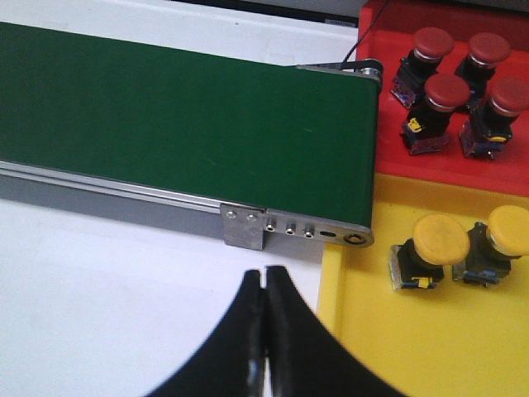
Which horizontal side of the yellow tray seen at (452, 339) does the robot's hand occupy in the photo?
left
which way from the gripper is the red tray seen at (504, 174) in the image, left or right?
right
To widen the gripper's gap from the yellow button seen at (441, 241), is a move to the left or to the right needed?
left
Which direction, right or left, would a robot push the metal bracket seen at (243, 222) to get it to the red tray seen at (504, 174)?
right
